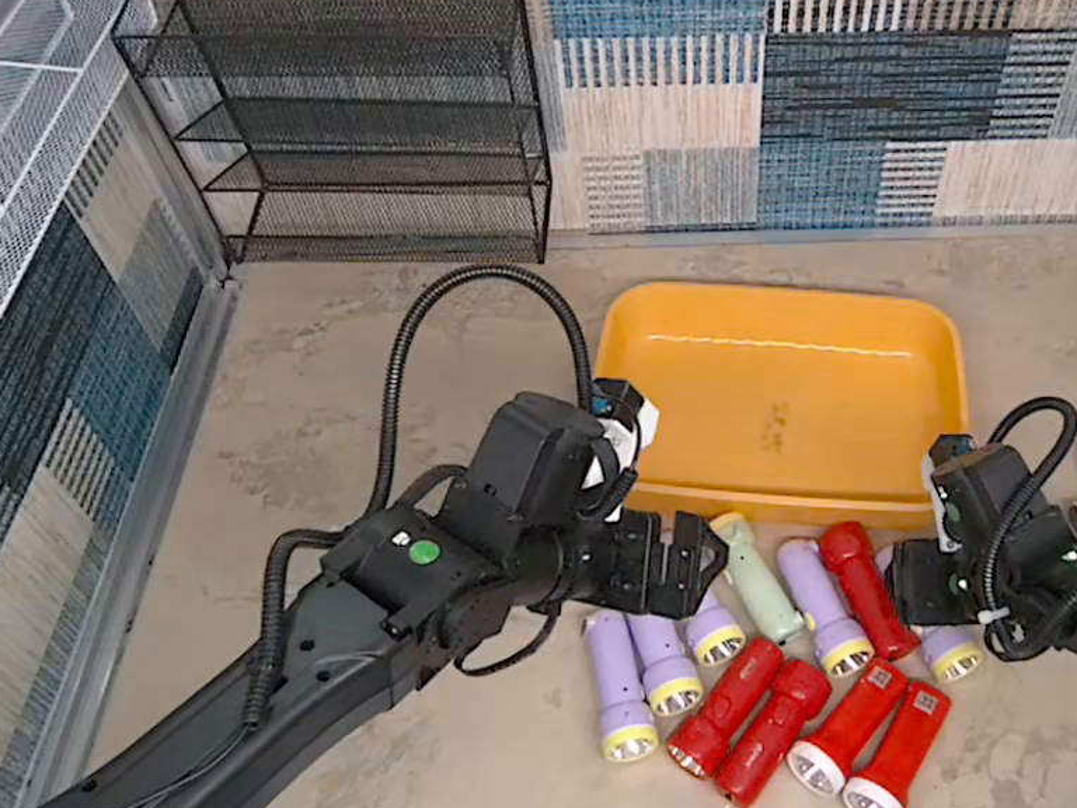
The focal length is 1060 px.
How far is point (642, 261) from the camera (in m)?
1.22
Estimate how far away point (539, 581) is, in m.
0.63
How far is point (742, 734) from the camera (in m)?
0.85
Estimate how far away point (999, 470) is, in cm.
71.8
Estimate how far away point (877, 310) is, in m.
1.06
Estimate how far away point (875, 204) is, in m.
1.24
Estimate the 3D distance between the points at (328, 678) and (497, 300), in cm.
71.8
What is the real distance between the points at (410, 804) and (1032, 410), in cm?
57.8
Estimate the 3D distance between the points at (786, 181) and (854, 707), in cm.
59.7
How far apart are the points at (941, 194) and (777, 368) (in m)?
0.30
